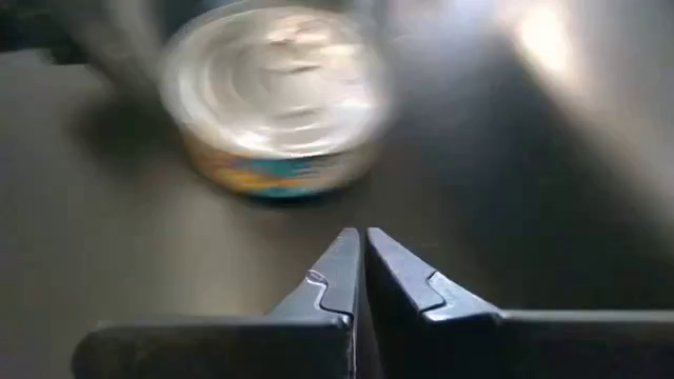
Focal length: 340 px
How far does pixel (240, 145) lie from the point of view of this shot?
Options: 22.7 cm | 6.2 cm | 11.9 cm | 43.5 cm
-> 11.9 cm
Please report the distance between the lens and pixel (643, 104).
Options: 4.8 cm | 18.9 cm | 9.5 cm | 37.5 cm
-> 18.9 cm
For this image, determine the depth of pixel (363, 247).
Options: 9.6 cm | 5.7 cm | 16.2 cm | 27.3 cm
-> 9.6 cm
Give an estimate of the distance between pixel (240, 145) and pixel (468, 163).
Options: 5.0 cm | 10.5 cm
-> 10.5 cm
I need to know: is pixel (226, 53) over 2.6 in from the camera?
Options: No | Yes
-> Yes
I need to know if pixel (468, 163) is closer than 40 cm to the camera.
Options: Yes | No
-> Yes
